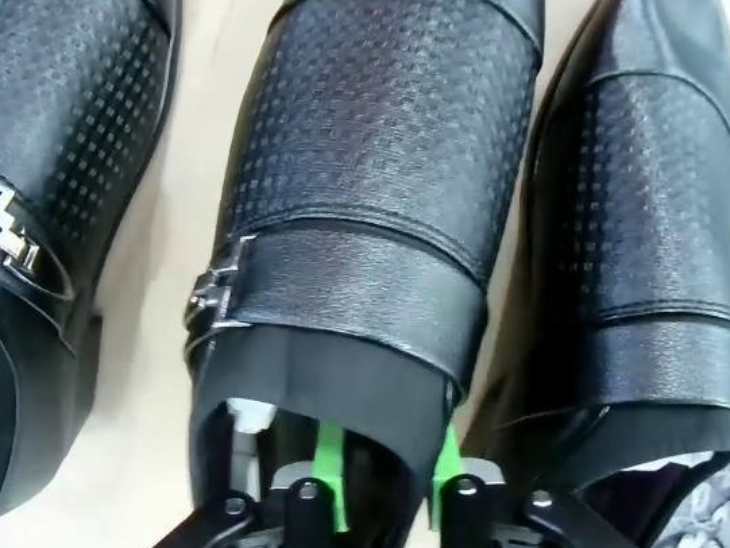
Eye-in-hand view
Input: In this picture, how far from the camera is the spot at (231, 89)? Use metres.
Output: 0.166
Input: camera to the spot at (417, 408) distance pls
Use metres.
Output: 0.100
Input: Between the spot at (694, 42) and the spot at (718, 320), which is at greater depth?
Output: spot at (694, 42)
